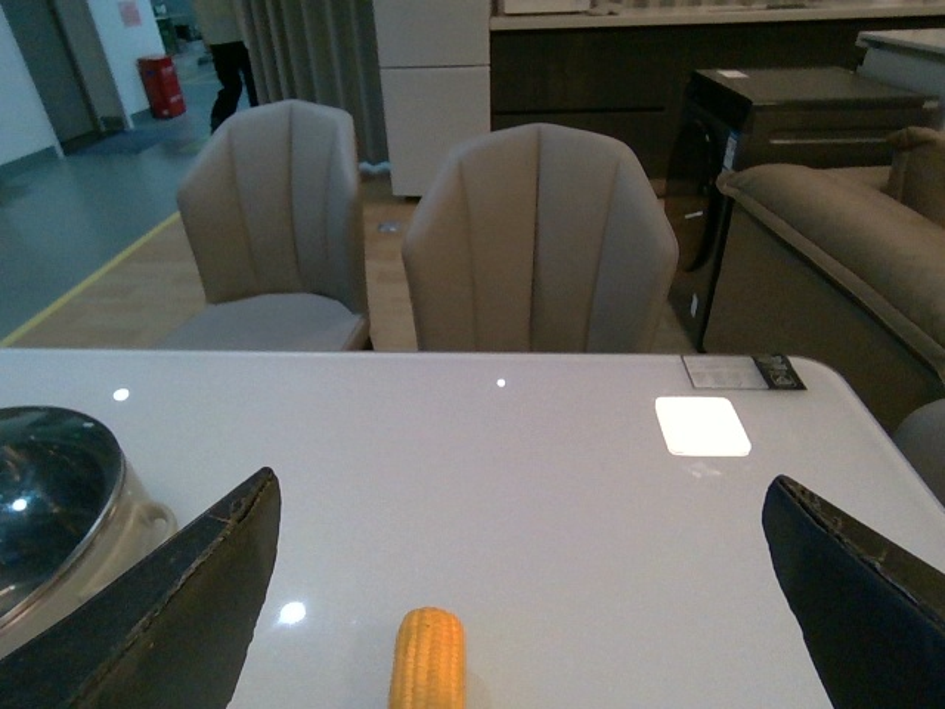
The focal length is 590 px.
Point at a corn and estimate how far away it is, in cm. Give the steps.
Position in the image: (430, 656)
Endpoints: (393, 658), (465, 658)
Span in pixels = 465 - 393 = 72 px
True span ~ 4.7 cm
Depth = focal length * true span / span in pixels = 590 * 4.7 / 72 = 38.5 cm
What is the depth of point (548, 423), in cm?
67.6
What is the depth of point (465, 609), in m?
0.47
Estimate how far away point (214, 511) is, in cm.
8.5
